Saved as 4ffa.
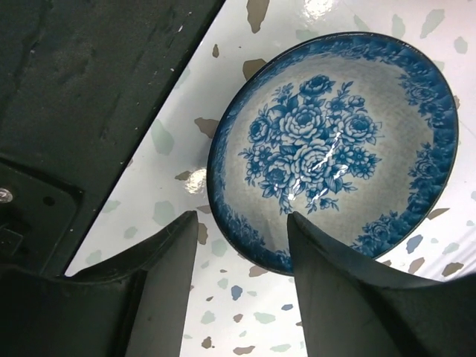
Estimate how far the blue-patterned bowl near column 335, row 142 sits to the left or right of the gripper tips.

Right by 0.056 metres

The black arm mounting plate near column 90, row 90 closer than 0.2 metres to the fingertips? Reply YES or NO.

YES

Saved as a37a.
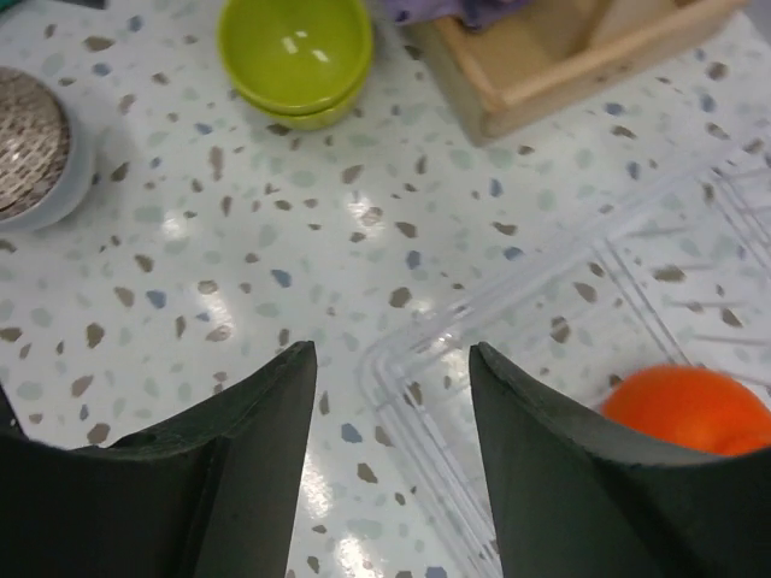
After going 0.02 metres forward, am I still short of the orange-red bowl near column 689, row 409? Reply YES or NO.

YES

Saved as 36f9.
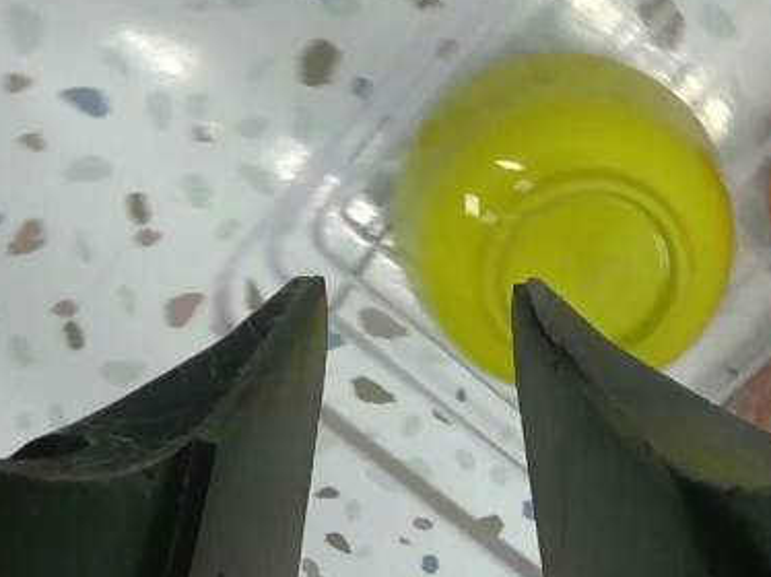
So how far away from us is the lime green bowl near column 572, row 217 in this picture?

0.232 metres

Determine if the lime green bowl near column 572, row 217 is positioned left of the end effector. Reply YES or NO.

NO

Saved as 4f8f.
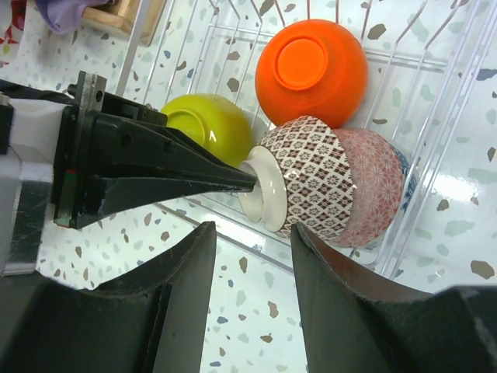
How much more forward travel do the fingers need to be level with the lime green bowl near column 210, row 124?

0.160 metres

